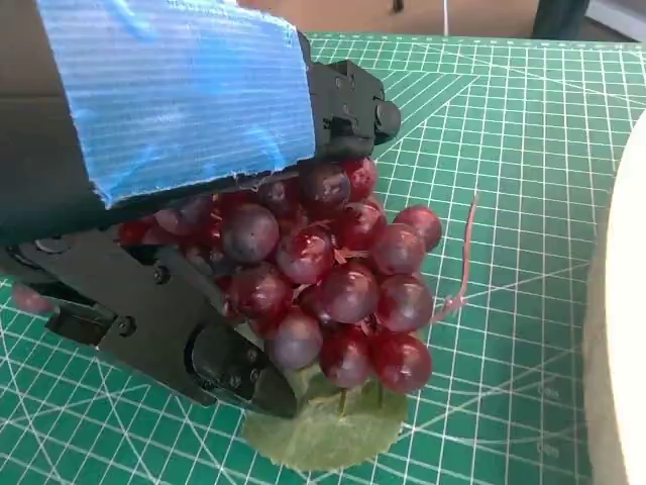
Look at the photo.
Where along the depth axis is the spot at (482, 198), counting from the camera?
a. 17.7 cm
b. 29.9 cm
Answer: a
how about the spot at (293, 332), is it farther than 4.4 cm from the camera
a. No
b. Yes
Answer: b
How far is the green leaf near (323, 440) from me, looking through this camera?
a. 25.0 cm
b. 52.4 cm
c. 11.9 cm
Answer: c
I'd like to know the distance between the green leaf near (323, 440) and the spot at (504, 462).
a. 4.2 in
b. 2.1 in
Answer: b
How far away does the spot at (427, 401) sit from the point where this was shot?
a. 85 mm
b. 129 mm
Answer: b
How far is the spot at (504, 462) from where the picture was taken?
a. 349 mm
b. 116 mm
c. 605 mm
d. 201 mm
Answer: b
